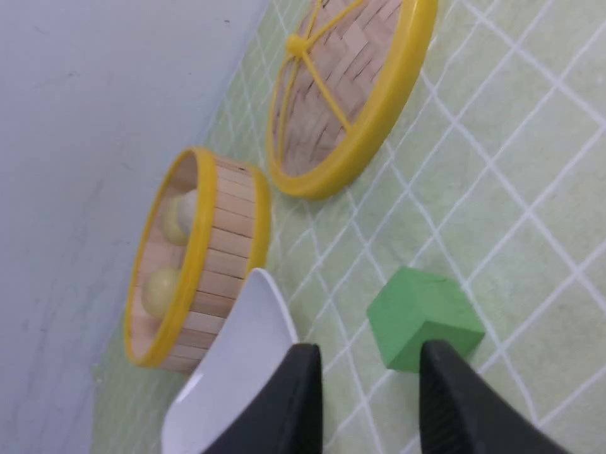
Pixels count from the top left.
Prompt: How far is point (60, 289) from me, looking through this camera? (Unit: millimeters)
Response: Roughly 993 millimeters

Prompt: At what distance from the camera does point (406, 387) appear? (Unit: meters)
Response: Roughly 0.294 meters

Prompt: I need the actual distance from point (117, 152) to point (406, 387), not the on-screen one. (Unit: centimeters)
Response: Roughly 68.6 centimeters

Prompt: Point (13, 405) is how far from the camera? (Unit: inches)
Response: Roughly 43.8 inches

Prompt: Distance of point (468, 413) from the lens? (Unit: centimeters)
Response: Roughly 8.4 centimeters

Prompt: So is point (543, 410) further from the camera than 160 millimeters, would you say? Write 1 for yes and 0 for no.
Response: 1

